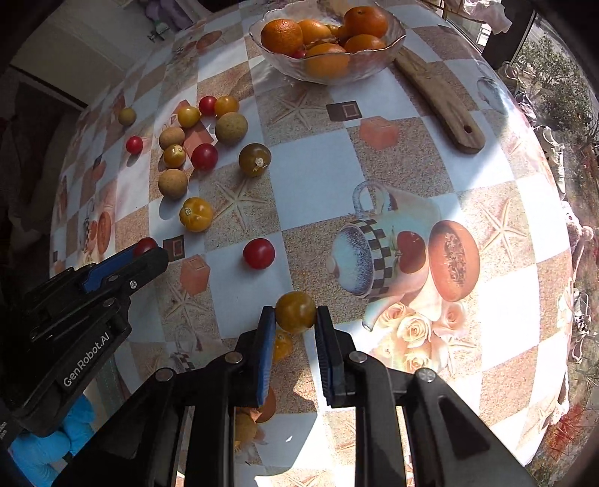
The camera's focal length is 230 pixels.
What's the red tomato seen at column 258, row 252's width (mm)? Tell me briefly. I'd put it at 19 millimetres.
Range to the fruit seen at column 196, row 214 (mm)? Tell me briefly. The camera is 147 millimetres from the fruit seen at column 196, row 214.
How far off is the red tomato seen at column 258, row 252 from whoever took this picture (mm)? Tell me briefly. It's 140 millimetres away.
